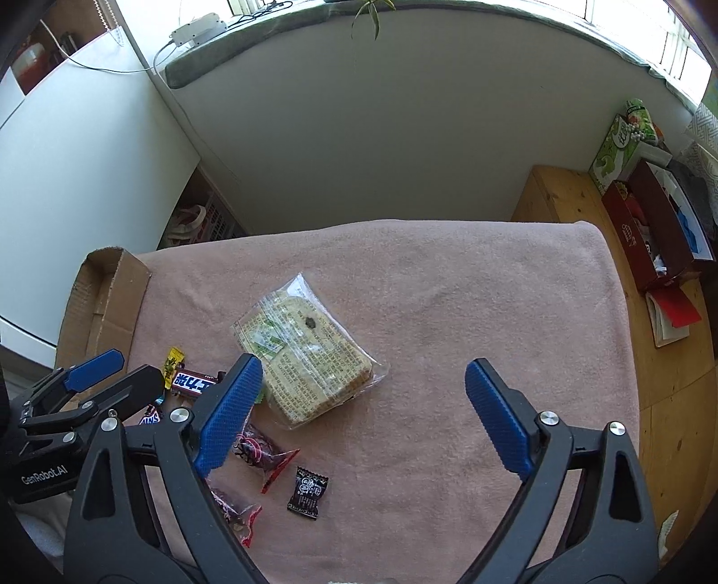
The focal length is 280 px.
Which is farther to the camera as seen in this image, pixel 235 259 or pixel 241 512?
pixel 235 259

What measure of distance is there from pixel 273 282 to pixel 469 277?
0.619ft

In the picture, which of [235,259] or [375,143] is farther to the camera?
[375,143]

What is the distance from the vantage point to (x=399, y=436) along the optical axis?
191 millimetres

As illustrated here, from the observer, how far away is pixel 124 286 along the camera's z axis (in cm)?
26.2

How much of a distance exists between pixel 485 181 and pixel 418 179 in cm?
18.0

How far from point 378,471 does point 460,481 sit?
6.5cm

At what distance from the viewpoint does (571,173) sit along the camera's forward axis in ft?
1.728

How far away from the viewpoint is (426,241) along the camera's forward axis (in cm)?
25.8

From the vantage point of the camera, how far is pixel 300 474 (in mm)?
183

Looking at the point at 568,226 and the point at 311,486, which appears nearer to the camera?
the point at 311,486

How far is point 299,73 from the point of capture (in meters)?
0.419

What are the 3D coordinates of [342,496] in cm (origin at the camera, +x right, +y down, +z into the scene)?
(-1.3, 16.7, 17.6)

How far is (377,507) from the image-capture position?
167 mm

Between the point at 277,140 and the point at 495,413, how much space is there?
675 millimetres

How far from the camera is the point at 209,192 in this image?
0.724 metres

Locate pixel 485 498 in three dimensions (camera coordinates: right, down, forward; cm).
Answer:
(9.8, 16.4, 15.2)

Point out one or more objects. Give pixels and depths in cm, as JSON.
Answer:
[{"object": "bread pack", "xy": [304, 355], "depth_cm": 19.2}, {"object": "tabletop", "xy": [471, 292], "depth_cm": 22.9}]
